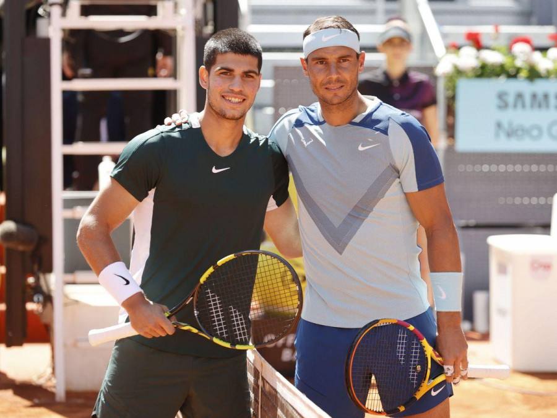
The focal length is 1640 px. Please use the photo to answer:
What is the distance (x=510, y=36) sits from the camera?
21.2 meters

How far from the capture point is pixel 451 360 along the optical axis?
562 cm

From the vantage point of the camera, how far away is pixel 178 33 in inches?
445

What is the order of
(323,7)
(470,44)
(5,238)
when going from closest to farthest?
(5,238), (470,44), (323,7)

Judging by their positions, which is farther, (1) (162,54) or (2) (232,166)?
(1) (162,54)

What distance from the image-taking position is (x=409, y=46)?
13.4 metres

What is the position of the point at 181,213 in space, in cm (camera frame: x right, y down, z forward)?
(-33, 2, 559)

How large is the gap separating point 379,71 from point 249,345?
8.57 metres

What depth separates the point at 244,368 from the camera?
19.5 feet

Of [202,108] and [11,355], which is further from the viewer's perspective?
[11,355]

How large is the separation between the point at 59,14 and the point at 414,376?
545 centimetres

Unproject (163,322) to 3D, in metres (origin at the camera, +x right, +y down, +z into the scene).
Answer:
(-0.37, 0.36, 5.20)

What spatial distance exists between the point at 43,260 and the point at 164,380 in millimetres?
6747

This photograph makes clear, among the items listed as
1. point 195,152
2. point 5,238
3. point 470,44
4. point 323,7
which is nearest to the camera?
point 195,152

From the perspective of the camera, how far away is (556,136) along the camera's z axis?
16.2 metres

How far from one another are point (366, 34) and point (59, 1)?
34.3 ft

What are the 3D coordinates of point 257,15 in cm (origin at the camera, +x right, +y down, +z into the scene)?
(-29, -269, 2284)

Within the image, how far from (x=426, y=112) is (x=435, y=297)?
7814mm

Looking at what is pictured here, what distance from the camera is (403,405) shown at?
564 cm

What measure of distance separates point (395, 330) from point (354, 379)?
0.23 metres

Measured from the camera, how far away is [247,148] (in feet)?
19.3

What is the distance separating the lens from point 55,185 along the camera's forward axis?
423 inches
